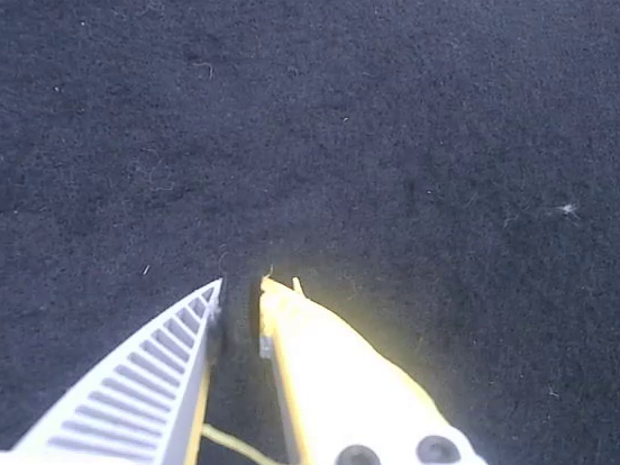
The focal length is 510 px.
- the surface at <93, 114> depth (from camera): 6.6 inches
- depth at the surface at <67, 48>: 6.7 inches
- measured depth of the surface at <320, 135>: 7.7 inches
- the surface at <374, 93> z distance from camera: 8.3 inches
- the surface at <185, 109> z distance from camera: 7.0 inches
- straight-line distance the surface at <67, 48> to the surface at <374, 93>: 4.6 inches
- Distance (the surface at <93, 114>, the surface at <367, 178>): 3.9 inches
- the surface at <399, 279> distance from viewpoint: 7.3 inches
